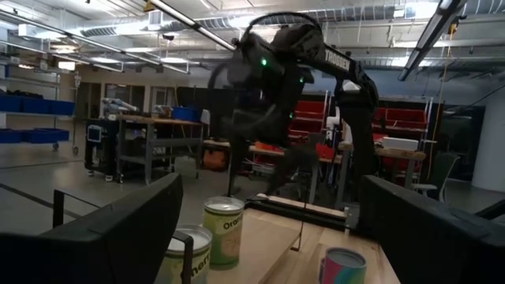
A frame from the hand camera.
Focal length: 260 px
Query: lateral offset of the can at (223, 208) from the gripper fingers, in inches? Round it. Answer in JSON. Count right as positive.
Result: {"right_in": -2}
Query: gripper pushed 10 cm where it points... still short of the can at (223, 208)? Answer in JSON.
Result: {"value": true}
